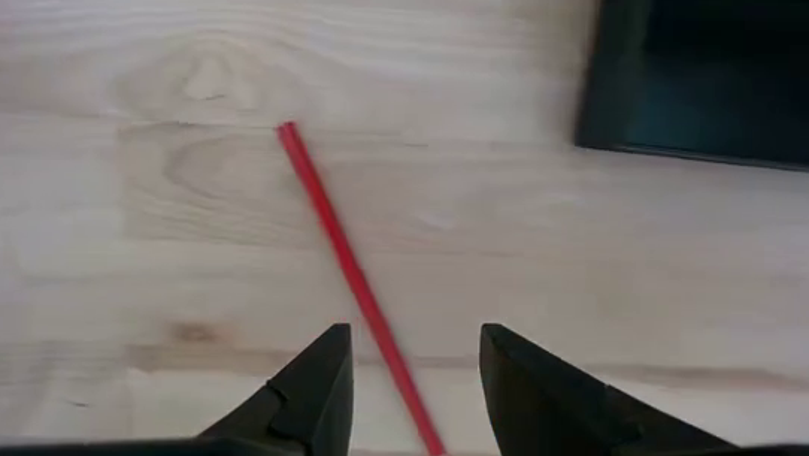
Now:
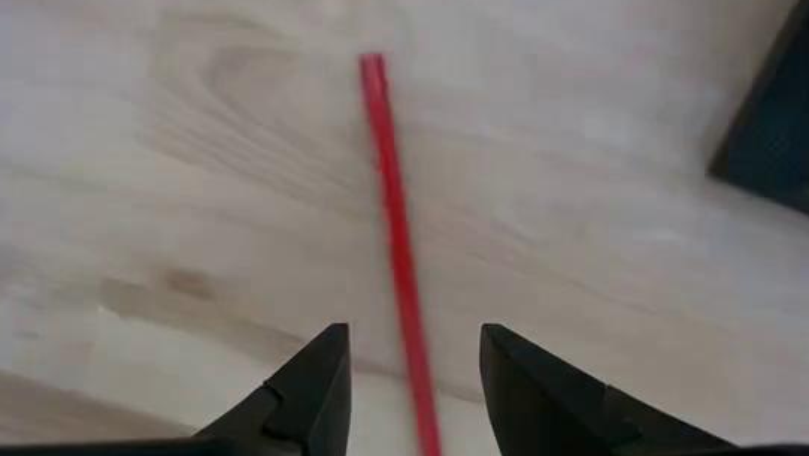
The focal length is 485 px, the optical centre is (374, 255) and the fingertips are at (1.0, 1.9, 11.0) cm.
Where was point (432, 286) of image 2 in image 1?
[382, 286]
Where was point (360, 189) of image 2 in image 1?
[303, 225]
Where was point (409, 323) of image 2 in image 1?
[374, 319]
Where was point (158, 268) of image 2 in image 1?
[168, 327]
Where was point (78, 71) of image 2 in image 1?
[66, 194]
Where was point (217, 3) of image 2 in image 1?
[158, 117]
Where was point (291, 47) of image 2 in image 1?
[224, 133]
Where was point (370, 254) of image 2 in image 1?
[326, 273]
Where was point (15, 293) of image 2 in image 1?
[62, 375]
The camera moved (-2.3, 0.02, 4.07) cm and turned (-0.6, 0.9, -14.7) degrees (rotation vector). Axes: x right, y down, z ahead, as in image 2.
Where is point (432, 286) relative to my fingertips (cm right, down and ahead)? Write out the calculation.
Same point in image 1: (382, 286)
Lens distortion: small
Without the rotation = (382, 286) rotated by (0.6, -0.9, 14.7) degrees = (367, 281)
Shift in x = 367 − 432 = -65 px
Pixels from centre = 367 − 374 = -7 px
Depth = (focal length × move right − pixels from centre × move ahead) / shift = (485 × (-2.3) − (-7) × 4.07) / (-65) = (-1115.5 − (-28.49)) / (-65) = -1087.01 / (-65) = 16.7 cm
Right of the camera = (x − centre x) × depth / focal length = (432 − 374) × 16.7 / 485 = 2.0 cm
Down from the camera = (y − centre y) × depth / focal length = (286 − 255) × 16.7 / 485 = 1.1 cm
From the fingertips = (right, down, depth) − fingertips = (2.0, 1.1, 16.7) − (1.0, 1.9, 11.0) = (1.0, -0.8, 5.7) cm
Between the fingers? no
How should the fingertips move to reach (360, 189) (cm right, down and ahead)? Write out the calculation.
Same point in image 1: (303, 225)
Lens distortion: small
Without the rotation = (303, 225) rotated by (0.6, -0.9, 14.7) degrees = (306, 202)
Shift in x = 306 − 360 = -54 px
Pixels from centre = 306 − 374 = -68 px
Depth = (focal length × move right − pixels from centre × move ahead) / shift = (485 × (-2.3) − (-68) × 4.07) / (-54) = (-1115.5 − (-276.76)) / (-54) = -838.74 / (-54) = 15.5 cm
Right of the camera = (x − centre x) × depth / focal length = (360 − 374) × 15.5 / 485 = -0.4 cm
Down from the camera = (y − centre y) × depth / focal length = (189 − 255) × 15.5 / 485 = -2.1 cm
From the fingertips = (right, down, depth) − fingertips = (-0.4, -2.1, 15.5) − (1.0, 1.9, 11.0) = (-1.4, -4.0, 4.5) cm
Between the fingers? no
